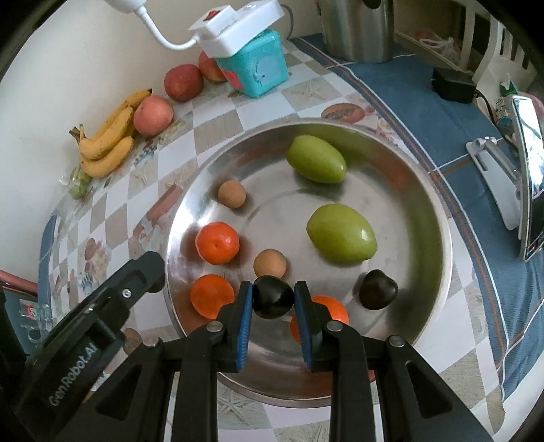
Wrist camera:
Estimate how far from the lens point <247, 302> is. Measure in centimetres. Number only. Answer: 9.8
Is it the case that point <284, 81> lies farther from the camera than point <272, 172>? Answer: yes
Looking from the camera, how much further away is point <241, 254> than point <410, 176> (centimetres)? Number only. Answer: 5.2
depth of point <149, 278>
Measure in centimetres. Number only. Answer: 11.1
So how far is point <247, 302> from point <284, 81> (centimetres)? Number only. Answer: 29.8
